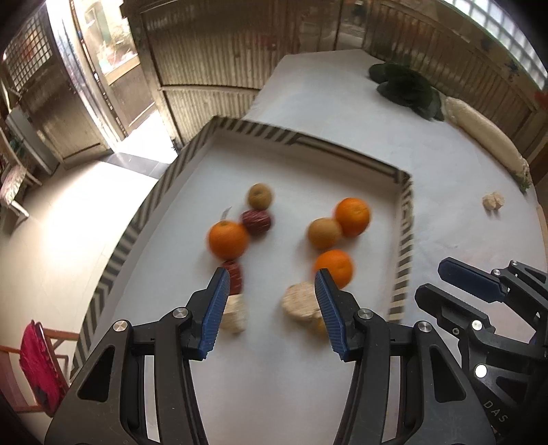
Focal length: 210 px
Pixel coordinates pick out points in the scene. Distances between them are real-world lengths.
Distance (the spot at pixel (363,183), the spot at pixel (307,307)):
14.3 cm
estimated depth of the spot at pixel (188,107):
83.6 cm
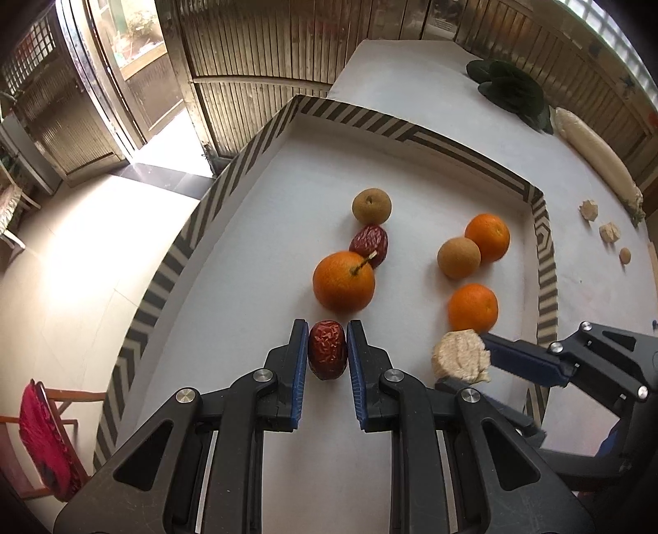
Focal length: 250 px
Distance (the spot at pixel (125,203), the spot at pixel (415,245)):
159.4 cm
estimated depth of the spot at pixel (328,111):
17.5 cm
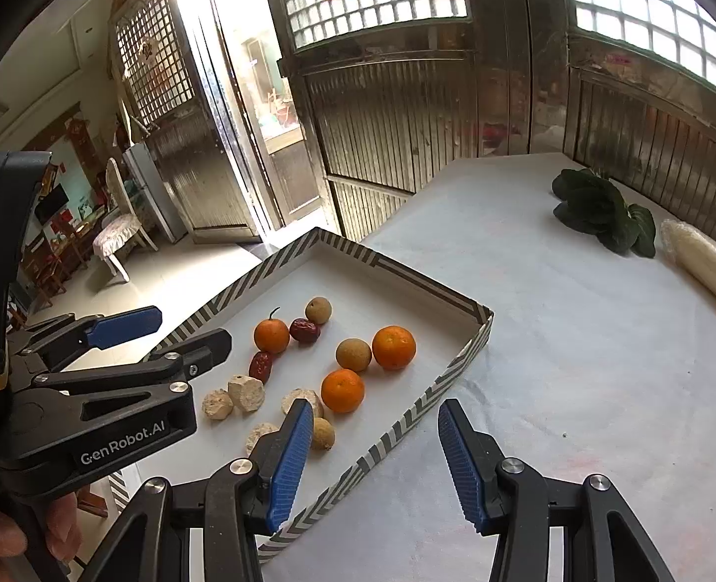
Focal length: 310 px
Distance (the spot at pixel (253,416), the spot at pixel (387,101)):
81.3 cm
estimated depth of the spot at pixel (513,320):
24.8 cm
